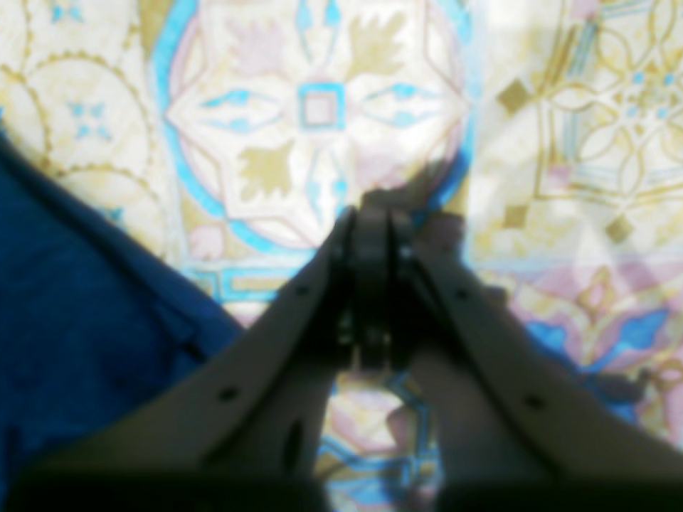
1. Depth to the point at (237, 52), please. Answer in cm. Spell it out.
Eleven centimetres.
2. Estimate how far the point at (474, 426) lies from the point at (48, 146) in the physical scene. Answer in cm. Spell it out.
Fourteen centimetres.
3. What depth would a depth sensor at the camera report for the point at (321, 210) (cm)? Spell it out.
Thirteen centimetres.
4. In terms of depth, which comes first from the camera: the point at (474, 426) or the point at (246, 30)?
The point at (474, 426).
